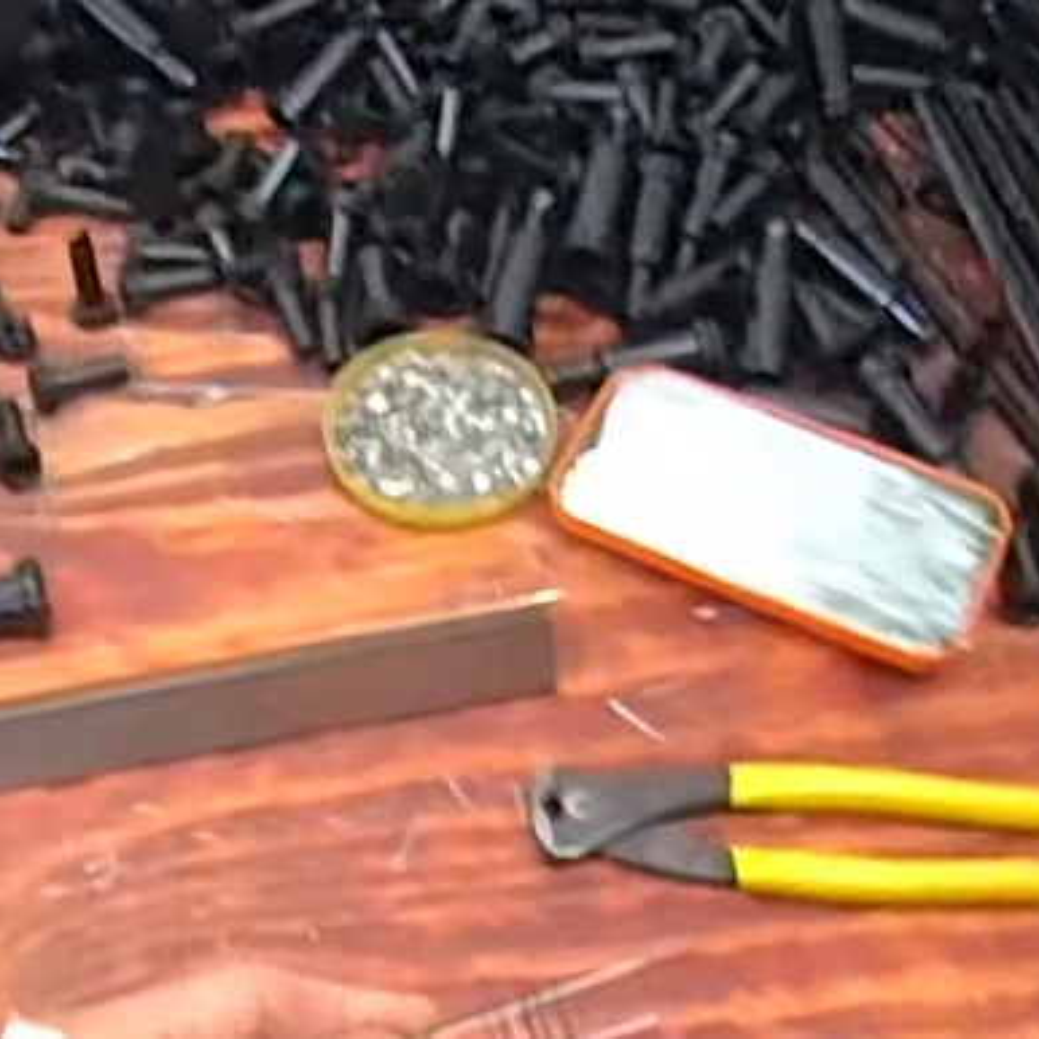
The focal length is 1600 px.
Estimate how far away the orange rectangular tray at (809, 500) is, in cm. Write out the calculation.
Edges: (572, 433), (988, 594)
Actual size ≈ 15.4 cm
Size in the image = sqrt((988 - 572)^2 + (594 - 433)^2) = 446 px
Distance = focal length * actual size / size in the image = 1600 * 15.4 / 446 = 55.2 cm
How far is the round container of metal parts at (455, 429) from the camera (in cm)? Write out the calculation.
Edges: (320, 428), (561, 428)
Actual size ≈ 8.9 cm
Size in the image = 561 - 320 = 241 px
Distance = focal length * actual size / size in the image = 1600 * 8.9 / 241 = 59.1 cm
